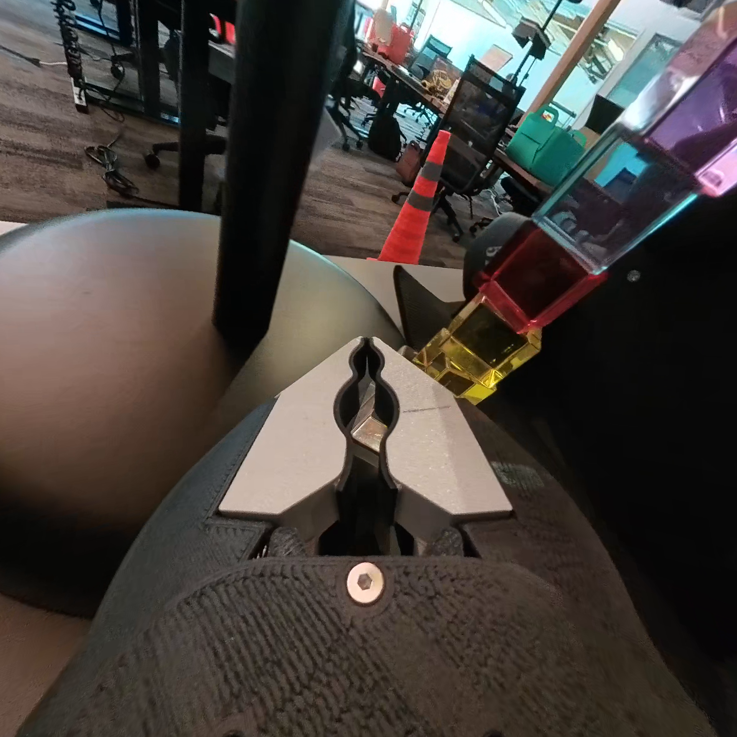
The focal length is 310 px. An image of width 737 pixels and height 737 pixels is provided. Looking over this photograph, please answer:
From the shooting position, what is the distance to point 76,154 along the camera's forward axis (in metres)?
1.309

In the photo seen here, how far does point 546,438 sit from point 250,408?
0.251 metres

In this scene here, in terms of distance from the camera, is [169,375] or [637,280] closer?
[169,375]

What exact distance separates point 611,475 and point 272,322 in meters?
0.268

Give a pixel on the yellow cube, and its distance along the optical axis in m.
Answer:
[478, 351], 0.117 m

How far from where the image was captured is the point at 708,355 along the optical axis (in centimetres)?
18.6

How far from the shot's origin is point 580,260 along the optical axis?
9.0 centimetres

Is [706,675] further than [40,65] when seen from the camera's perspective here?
No

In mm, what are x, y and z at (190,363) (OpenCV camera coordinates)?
(-81, -2, 141)

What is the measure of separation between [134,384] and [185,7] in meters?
1.329

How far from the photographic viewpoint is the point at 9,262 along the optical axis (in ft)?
0.448

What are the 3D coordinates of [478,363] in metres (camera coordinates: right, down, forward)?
(0.042, -0.002, 0.120)

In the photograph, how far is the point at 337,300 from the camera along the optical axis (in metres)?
0.219

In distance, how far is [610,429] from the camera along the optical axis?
0.230 metres

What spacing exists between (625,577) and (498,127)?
259.1 cm

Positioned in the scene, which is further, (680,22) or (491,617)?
(680,22)

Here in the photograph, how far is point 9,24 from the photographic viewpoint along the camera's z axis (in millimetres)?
1749

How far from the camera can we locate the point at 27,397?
109mm
